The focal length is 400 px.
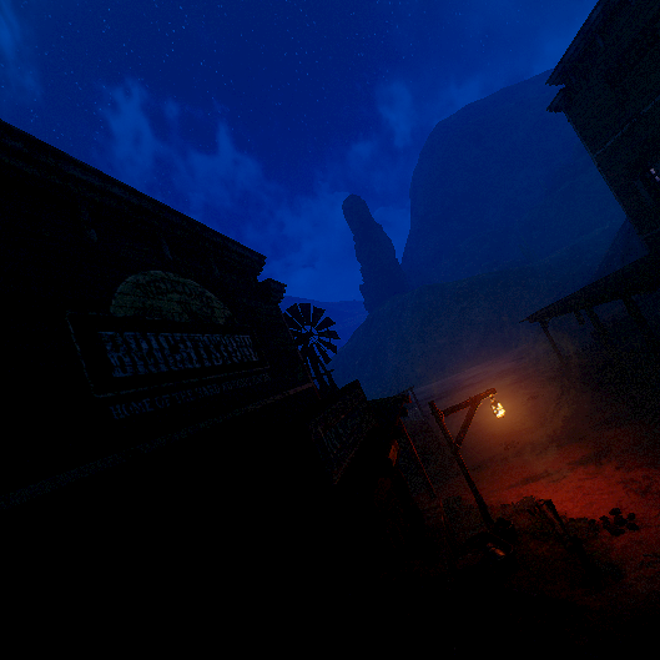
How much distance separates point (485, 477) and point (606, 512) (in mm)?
4774

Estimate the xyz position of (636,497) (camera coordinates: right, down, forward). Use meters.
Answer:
(6.53, 3.55, 8.67)

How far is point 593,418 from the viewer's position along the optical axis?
554 inches

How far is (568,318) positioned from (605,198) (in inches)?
1722

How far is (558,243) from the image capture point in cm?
7119

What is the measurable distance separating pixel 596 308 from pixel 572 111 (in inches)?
777

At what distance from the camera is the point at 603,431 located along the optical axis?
41.6ft

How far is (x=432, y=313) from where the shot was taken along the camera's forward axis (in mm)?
59107

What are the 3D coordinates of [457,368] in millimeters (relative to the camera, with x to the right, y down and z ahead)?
(15382, 4627, 48611)

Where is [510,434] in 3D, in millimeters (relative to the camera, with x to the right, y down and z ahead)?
(7286, 4204, 16284)

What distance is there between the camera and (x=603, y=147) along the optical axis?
16750mm

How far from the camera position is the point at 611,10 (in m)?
13.7

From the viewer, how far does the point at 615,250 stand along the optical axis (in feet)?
118

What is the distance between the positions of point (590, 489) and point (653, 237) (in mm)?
12301

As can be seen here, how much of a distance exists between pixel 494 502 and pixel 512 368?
75.1 feet

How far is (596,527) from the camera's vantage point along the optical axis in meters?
8.17

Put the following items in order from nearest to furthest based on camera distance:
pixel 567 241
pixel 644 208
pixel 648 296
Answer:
pixel 644 208 → pixel 648 296 → pixel 567 241

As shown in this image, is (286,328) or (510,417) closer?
(286,328)

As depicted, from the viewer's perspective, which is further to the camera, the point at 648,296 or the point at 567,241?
the point at 567,241

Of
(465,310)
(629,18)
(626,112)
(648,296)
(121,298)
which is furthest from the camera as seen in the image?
(465,310)

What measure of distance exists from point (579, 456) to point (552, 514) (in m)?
5.06

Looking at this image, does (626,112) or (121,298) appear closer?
(121,298)

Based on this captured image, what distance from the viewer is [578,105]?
16966 mm
